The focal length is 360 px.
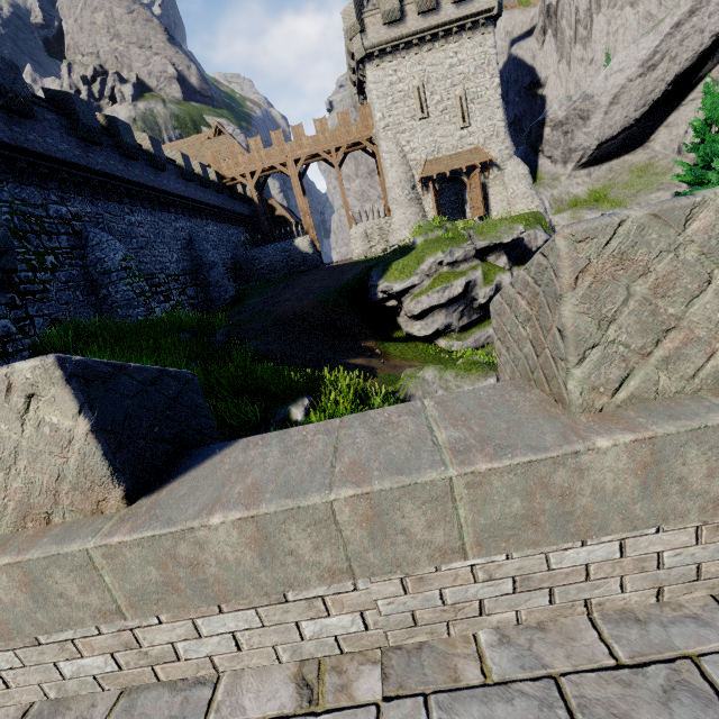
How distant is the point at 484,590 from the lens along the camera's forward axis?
1.95m

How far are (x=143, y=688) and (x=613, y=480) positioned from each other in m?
2.94

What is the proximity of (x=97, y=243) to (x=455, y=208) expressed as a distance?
32.4m

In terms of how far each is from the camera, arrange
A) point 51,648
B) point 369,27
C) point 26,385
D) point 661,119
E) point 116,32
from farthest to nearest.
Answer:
point 116,32 > point 661,119 > point 369,27 > point 51,648 > point 26,385

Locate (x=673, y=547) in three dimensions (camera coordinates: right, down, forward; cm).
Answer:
(161, 97, 184)

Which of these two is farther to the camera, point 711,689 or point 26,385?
point 26,385

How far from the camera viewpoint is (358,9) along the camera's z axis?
26016 mm

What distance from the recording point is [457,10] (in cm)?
2611

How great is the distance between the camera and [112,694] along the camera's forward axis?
7.23 feet

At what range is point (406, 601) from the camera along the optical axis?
1979 mm

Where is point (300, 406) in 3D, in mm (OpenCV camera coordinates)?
(-1443, 1141, 8797)

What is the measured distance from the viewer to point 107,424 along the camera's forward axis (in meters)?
2.12

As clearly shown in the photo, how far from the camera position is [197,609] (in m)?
2.02

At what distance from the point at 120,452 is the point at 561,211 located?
37899 mm

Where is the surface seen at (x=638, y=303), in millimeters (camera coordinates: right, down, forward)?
(1363, -271, 1755)

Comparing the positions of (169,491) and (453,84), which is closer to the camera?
(169,491)

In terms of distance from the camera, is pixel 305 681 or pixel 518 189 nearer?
pixel 305 681

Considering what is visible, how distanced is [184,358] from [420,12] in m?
31.0

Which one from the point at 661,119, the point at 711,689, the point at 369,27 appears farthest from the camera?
the point at 661,119

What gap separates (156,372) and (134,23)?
113462 mm

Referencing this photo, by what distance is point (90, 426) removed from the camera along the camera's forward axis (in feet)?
6.66

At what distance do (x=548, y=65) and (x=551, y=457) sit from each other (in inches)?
2486

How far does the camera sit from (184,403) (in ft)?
9.61
